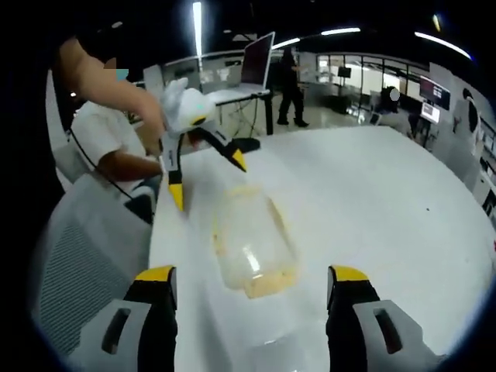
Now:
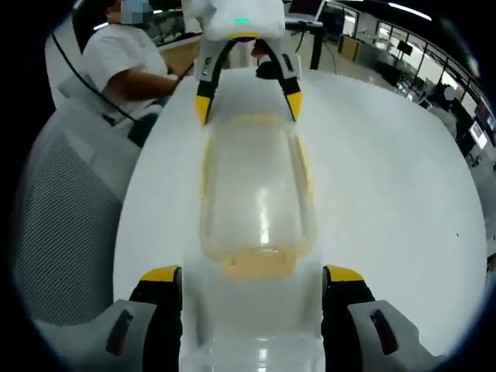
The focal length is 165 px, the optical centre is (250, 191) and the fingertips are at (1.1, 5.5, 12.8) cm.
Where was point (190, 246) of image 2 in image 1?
[216, 287]
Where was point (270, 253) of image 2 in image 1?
[275, 274]
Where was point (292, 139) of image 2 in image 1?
[267, 200]
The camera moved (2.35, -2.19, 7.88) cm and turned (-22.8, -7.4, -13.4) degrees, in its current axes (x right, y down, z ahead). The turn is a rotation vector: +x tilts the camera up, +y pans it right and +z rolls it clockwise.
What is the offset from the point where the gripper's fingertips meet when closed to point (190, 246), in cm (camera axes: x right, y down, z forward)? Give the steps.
In image 1: (216, 287)
Lens distortion: too large to triangulate
Depth ≈ 14.9 cm
Right of the camera ≈ -6.0 cm
Down from the camera ≈ 5.4 cm
Offset = (right, down, depth) − fingertips = (-6.0, 5.4, 14.9) − (1.1, 5.5, 12.8) = (-7.1, -0.1, 2.1) cm
Between the fingers? no
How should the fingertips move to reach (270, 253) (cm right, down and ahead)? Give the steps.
In image 1: (275, 274)
Lens distortion: too large to triangulate
Depth ≈ 14.3 cm
Right of the camera ≈ 1.8 cm
Down from the camera ≈ 5.7 cm
Offset = (right, down, depth) − fingertips = (1.8, 5.7, 14.3) − (1.1, 5.5, 12.8) = (0.7, 0.2, 1.5) cm
Between the fingers? no
